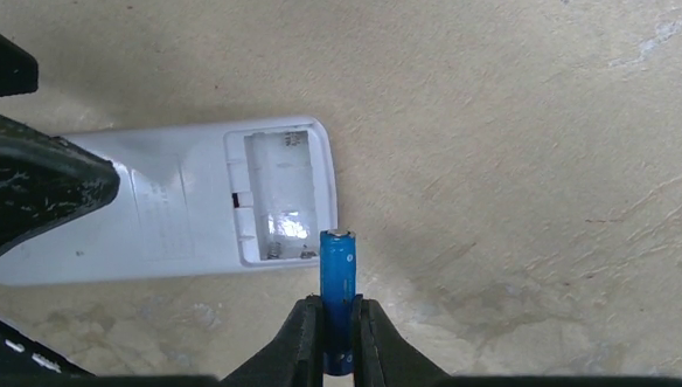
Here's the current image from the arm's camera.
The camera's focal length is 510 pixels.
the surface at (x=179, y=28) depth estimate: 0.181 meters
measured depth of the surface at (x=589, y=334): 0.199 meters
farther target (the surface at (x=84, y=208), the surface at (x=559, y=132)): the surface at (x=559, y=132)
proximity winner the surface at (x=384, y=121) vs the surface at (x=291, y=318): the surface at (x=291, y=318)
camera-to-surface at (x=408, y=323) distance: 0.202 meters
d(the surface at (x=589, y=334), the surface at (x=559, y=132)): 0.083 meters
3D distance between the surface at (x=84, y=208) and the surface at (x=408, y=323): 0.125 meters
